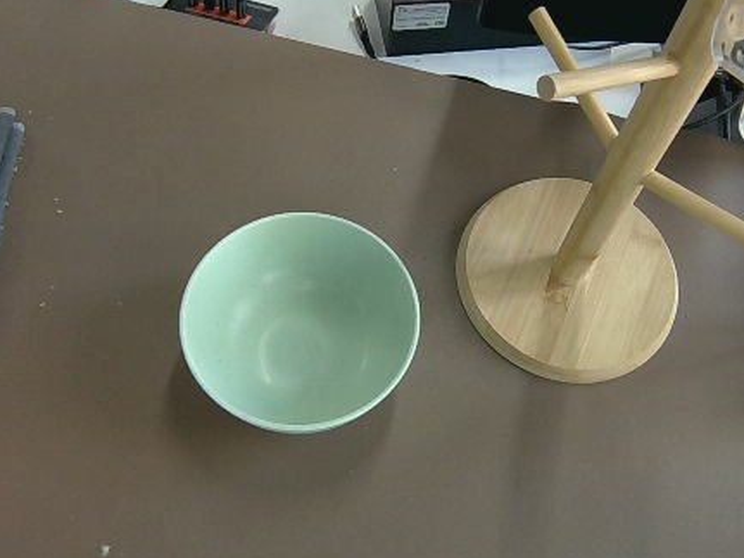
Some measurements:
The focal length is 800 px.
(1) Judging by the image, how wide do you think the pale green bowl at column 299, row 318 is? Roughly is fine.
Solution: 133 millimeters
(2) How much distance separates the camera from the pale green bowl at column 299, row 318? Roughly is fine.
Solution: 496 millimeters
